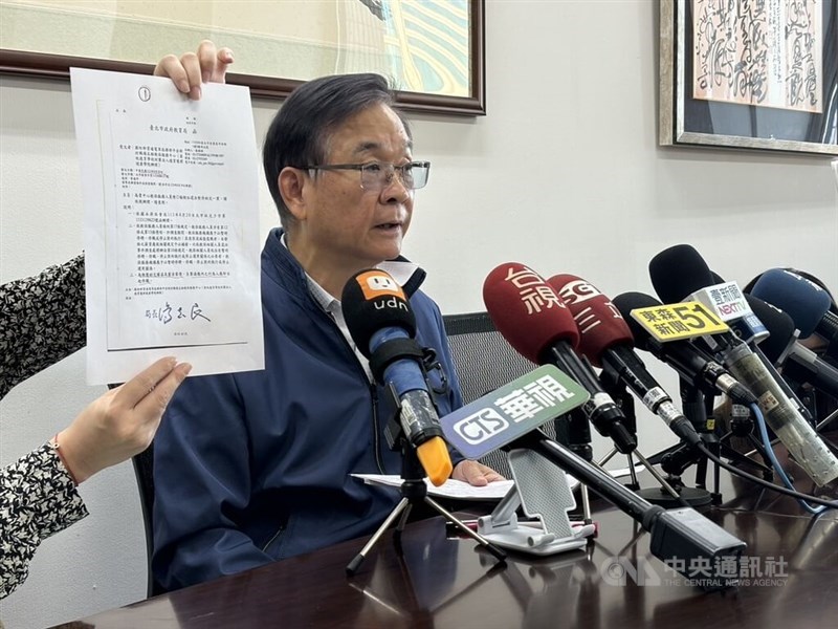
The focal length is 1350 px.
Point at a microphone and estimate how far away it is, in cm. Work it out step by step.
Pixel: (526, 434)
Edge pixels: (485, 396), (736, 579)
Size in the image = sqrt((736 - 485)^2 + (579 - 396)^2) = 311 px
True size ≈ 23.7 cm
Distance = focal length * true size / size in the image = 1350 * 23.7 / 311 = 102.9 cm
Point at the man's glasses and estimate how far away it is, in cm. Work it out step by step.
Pixel: (383, 173)
Edge pixels: (300, 167), (426, 176)
Size in the image = sqrt((426 - 300)^2 + (176 - 167)^2) = 126 px
True size ≈ 14.3 cm
Distance = focal length * true size / size in the image = 1350 * 14.3 / 126 = 153.2 cm
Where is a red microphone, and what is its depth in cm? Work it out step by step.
Pixel: (550, 340)
Edge pixels: (495, 268), (632, 449)
Size in the image = sqrt((632 - 495)^2 + (449 - 268)^2) = 227 px
True size ≈ 19.8 cm
Distance = focal length * true size / size in the image = 1350 * 19.8 / 227 = 117.8 cm
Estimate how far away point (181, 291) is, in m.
1.059
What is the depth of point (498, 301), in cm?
123.8
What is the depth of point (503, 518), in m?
1.186
